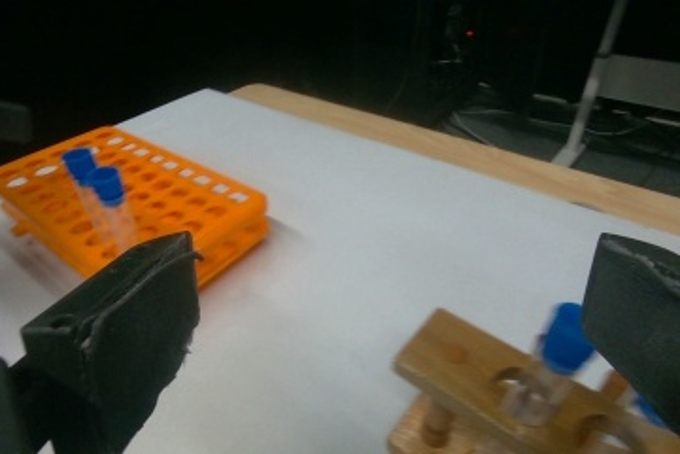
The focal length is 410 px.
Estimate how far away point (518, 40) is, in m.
1.64
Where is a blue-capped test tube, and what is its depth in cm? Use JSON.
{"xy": [104, 176], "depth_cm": 22.2}
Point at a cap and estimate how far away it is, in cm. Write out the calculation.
Pixel: (569, 349)
Endpoints: (568, 303), (568, 373)
Span in pixels = 373 − 303 = 70 px
True span ≈ 2.2 cm
Depth = focal length × true span ÷ span in pixels = 410 × 2.2 ÷ 70 = 12.9 cm
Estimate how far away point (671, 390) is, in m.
0.07
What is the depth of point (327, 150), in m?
0.47
